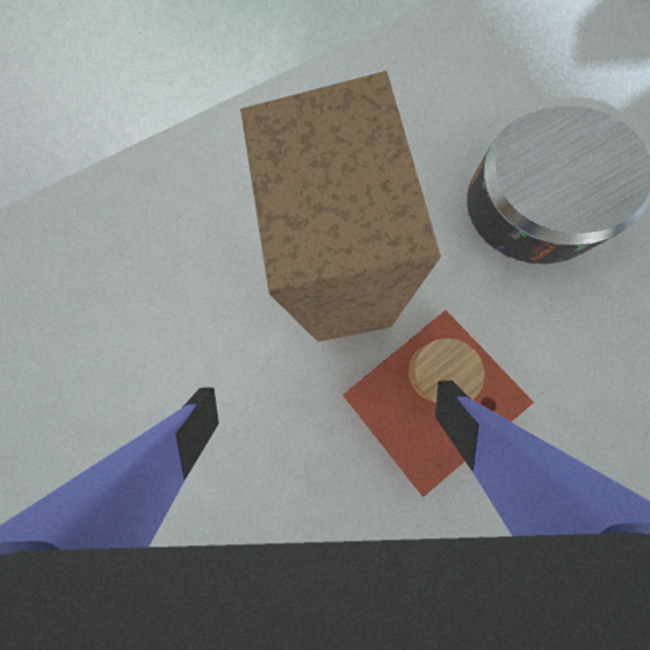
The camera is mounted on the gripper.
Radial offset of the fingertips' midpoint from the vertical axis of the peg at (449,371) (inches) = 2.5 inches
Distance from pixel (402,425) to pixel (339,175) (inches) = 5.2 inches
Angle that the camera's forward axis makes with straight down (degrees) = 12 deg
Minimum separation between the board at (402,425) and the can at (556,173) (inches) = 2.0 inches
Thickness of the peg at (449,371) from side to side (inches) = 1.3 inches
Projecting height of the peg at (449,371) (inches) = 0.7 inches
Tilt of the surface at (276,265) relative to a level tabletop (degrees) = 0 deg
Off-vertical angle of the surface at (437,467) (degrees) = 90 deg
